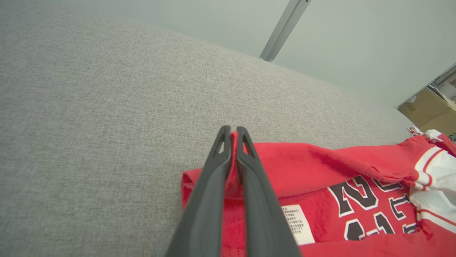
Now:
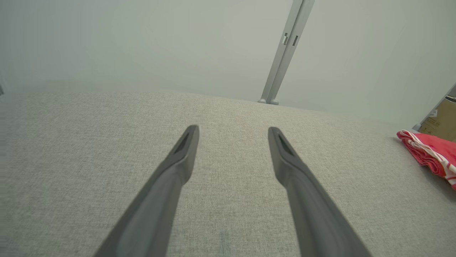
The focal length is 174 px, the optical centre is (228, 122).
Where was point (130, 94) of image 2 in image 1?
[119, 24]
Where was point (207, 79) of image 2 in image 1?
[204, 24]
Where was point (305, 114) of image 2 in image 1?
[312, 80]
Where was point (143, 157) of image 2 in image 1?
[146, 103]
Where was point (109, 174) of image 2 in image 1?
[105, 121]
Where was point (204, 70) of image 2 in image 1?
[203, 13]
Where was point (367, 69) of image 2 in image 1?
[369, 44]
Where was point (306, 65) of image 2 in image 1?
[313, 28]
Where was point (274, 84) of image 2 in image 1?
[276, 44]
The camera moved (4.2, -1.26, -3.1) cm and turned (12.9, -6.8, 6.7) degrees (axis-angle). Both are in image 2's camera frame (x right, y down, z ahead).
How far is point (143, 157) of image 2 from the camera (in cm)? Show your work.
Same point in image 1: (146, 103)
Lens distortion: small
Without the rotation = (146, 103) rotated by (-12.9, 6.8, -6.7) degrees = (170, 150)
Parallax in x = 170 − 143 = 27 px
Pixels from centre = 170 − 228 = -58 px
Depth = (focal length × move right − pixels from centre × move ahead) ÷ parallax = (174 × 4.2 − (-58) × (-3.1)) ÷ 27 = (730.8 − 179.8) ÷ 27 = 551 ÷ 27 = 20.4 cm
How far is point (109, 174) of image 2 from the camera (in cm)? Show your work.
Same point in image 1: (105, 121)
Lens distortion: small
Without the rotation = (105, 121) rotated by (-12.9, 6.8, -6.7) degrees = (133, 172)
Parallax in x = 133 − 109 = 24 px
Pixels from centre = 133 − 228 = -95 px
Depth = (focal length × move right − pixels from centre × move ahead) ÷ parallax = (174 × 4.2 − (-95) × (-3.1)) ÷ 24 = (730.8 − 294.5) ÷ 24 = 436.3 ÷ 24 = 18.2 cm
